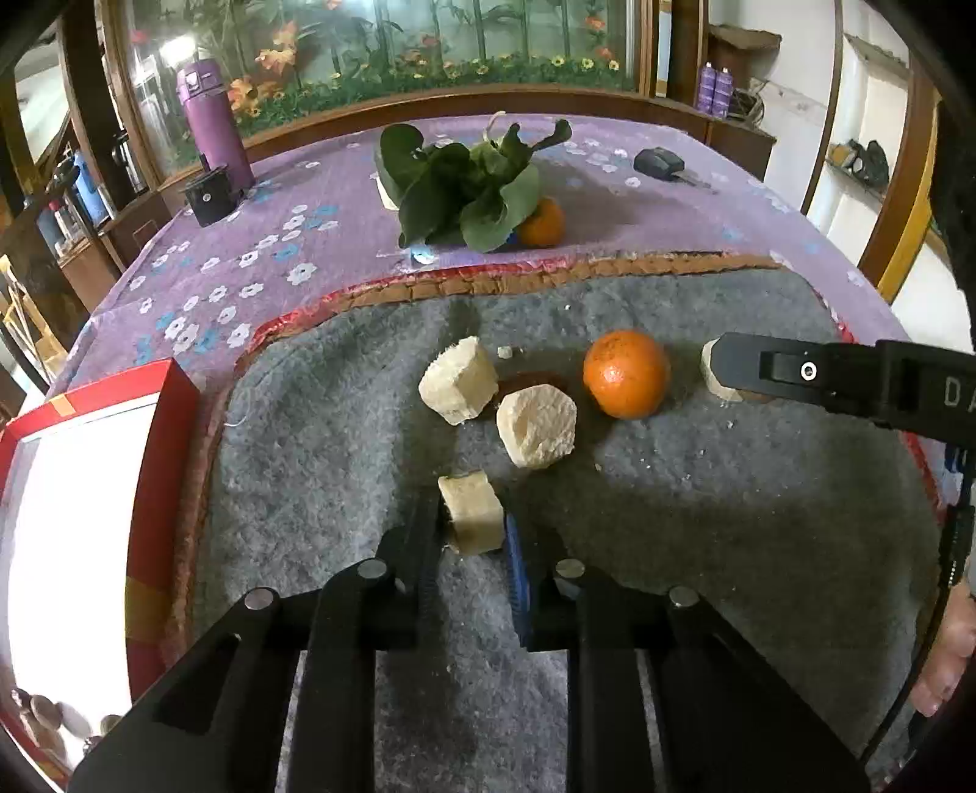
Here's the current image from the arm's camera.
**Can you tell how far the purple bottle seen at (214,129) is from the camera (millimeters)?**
I'd say 309 mm.

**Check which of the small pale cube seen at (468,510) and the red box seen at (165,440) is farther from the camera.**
The red box is further.

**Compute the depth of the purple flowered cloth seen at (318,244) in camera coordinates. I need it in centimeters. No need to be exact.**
Its depth is about 26 cm.

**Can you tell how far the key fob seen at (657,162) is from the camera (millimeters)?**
I'd estimate 298 mm.

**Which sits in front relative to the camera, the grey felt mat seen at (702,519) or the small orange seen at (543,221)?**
The grey felt mat is in front.

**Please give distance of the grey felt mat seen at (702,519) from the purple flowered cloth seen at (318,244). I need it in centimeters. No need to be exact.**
Roughly 29 cm in a straight line.

